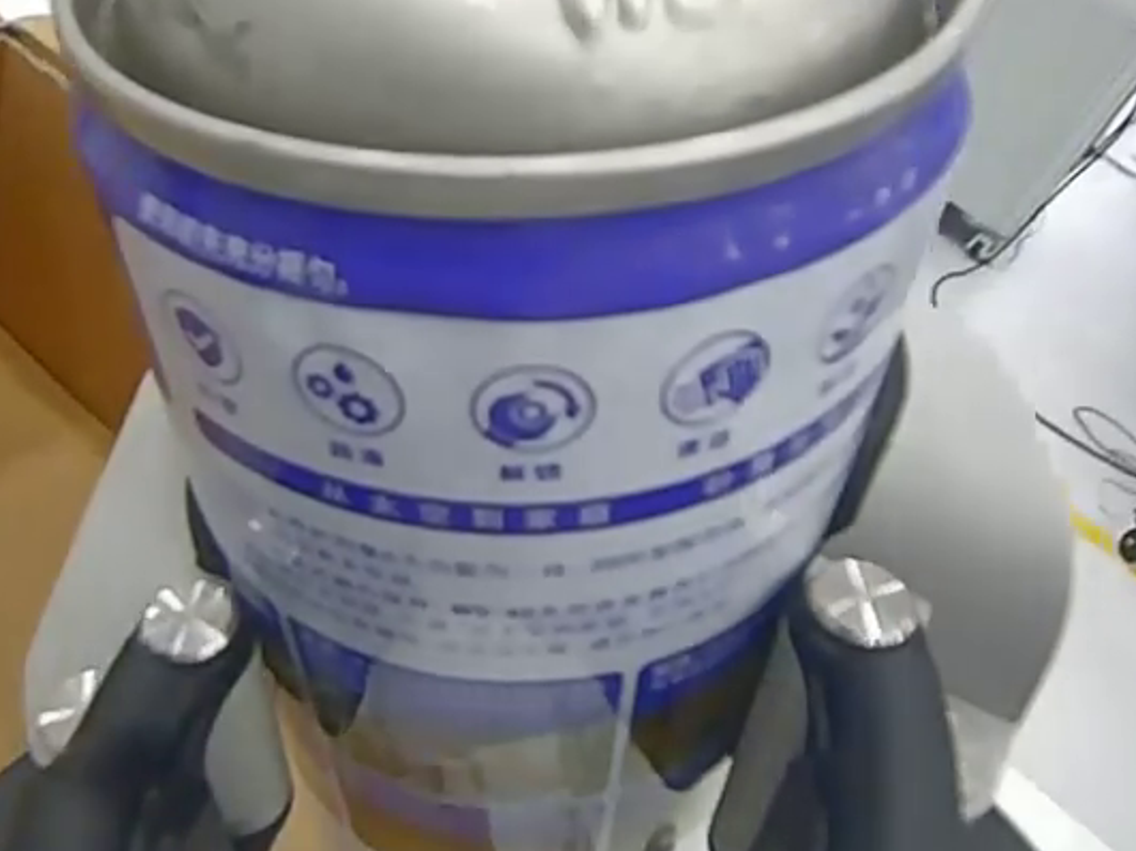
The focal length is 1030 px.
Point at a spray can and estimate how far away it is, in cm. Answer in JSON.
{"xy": [527, 103], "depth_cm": 5.8}
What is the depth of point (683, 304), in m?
0.062
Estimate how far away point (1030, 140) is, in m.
3.162
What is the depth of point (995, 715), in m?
0.091
